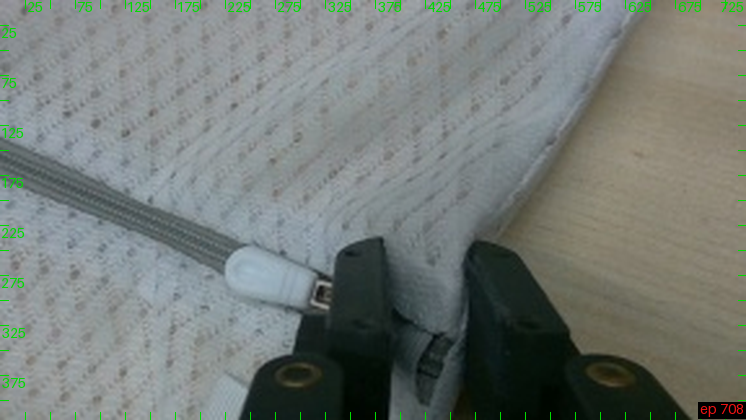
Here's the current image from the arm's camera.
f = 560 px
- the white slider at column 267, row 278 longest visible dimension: 19 mm
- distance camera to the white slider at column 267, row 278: 107 mm
